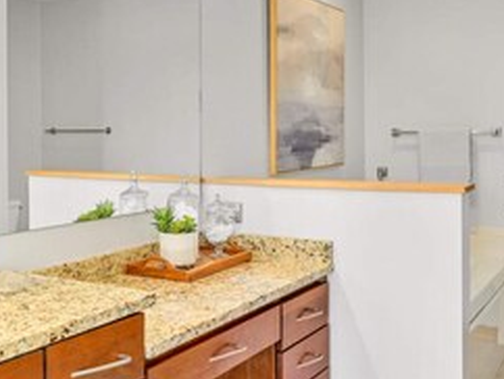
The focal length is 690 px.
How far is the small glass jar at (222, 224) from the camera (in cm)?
259.6
